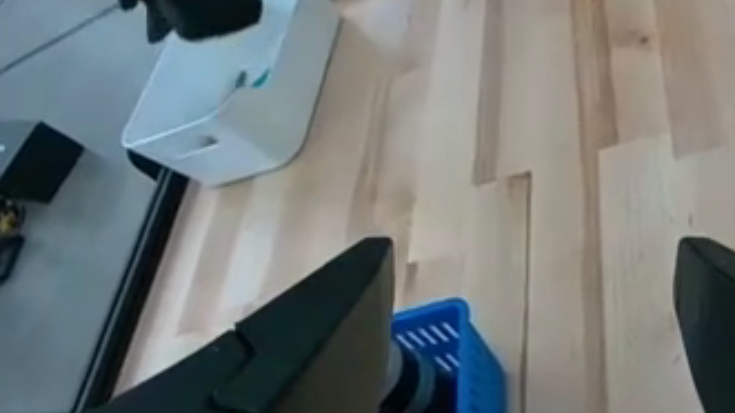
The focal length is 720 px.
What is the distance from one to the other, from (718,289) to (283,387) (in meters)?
0.055

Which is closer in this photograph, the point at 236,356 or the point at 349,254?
the point at 236,356

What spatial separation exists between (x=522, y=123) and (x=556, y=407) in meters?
0.185

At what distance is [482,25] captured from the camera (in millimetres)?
533

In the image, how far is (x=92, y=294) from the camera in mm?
2700

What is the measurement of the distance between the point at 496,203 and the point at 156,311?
32.1cm

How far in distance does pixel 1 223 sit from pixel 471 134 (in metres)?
3.313

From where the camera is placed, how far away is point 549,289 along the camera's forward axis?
0.383m

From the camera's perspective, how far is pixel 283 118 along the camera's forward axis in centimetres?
58.7

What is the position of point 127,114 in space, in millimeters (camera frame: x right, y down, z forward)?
(-1035, -412, 3301)

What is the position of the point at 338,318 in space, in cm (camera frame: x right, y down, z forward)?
(-0.3, 1.2, 7.9)

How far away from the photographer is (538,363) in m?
0.366

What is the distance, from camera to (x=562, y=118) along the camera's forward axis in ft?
1.426

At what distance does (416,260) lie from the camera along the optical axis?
1.501 ft

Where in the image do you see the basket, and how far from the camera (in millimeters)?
[431,387], 352 millimeters

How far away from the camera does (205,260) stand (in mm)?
613

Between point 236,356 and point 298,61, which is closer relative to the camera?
point 236,356

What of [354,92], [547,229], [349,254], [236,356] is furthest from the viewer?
[354,92]
